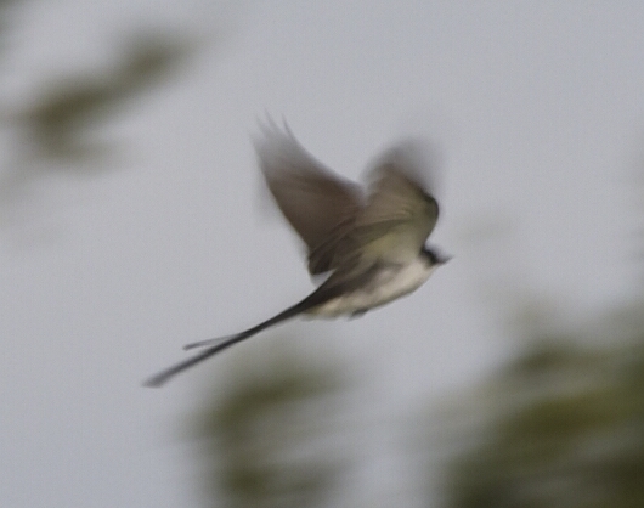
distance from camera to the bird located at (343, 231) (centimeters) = 162.4
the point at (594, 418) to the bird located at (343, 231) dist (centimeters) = 83.3
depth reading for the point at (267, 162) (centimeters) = 160.7
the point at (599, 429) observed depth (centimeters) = 80.4
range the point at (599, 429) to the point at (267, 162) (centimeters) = 83.9
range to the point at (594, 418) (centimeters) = 80.4
